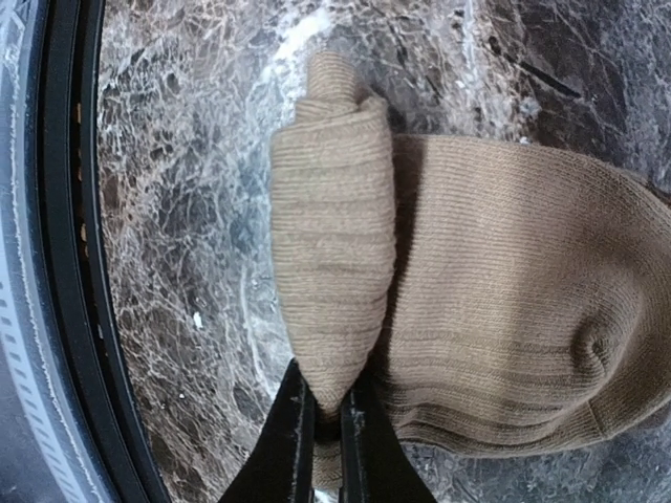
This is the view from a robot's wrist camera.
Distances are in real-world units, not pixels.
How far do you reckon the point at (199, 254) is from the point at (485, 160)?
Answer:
8.2 cm
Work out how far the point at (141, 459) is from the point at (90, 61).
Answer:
17.5 cm
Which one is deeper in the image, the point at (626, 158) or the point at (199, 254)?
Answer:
The point at (199, 254)
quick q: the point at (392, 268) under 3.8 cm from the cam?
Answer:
No
